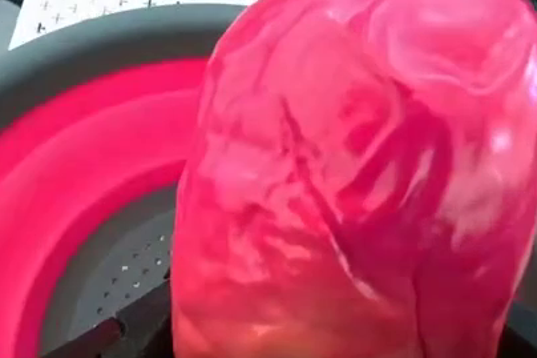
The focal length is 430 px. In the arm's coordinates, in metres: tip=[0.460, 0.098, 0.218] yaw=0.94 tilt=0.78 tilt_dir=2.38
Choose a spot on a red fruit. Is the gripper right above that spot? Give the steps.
Red fruit: at (367, 185)
Going straight down, the gripper lands at: (311, 276)
Offset right in the picture: about -0.003 m
Offset up in the picture: about -0.001 m
Picture right, in the arm's axes = (cos(yaw), sin(yaw)) = (cos(0.94), sin(0.94)) = (0.590, 0.808)
Picture up, in the arm's axes = (-sin(yaw), cos(yaw)) = (-0.808, 0.590)
Move = offset right * picture right + offset up * picture up = -0.003 * (0.590, 0.808) + (-0.001) * (-0.808, 0.590) = (-0.001, -0.003) m
Goal = tip + move = (0.460, 0.098) + (-0.001, -0.003) = (0.459, 0.095) m
Length of the move = sqrt((-0.001)^2 + (-0.003)^2) = 0.003 m
Lined up (within 0.02 m)? 0.003 < 0.02, so yes
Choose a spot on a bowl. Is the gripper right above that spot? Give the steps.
Bowl: at (1, 210)
Going straight down, the gripper lands at: (311, 276)
Offset right in the picture: about -0.095 m
Offset up in the picture: about 0.027 m
Picture right, in the arm's axes = (cos(yaw), sin(yaw)) = (cos(0.94), sin(0.94)) = (0.590, 0.808)
Picture up, in the arm's axes = (-sin(yaw), cos(yaw)) = (-0.808, 0.590)
Move = offset right * picture right + offset up * picture up = -0.095 * (0.590, 0.808) + 0.027 * (-0.808, 0.590) = (-0.078, -0.061) m
Goal = tip + move = (0.460, 0.098) + (-0.078, -0.061) = (0.382, 0.037) m
Length of the move = sqrt((-0.078)^2 + (-0.061)^2) = 0.099 m
Lined up (within 0.02 m)? 0.099 >= 0.02, so no
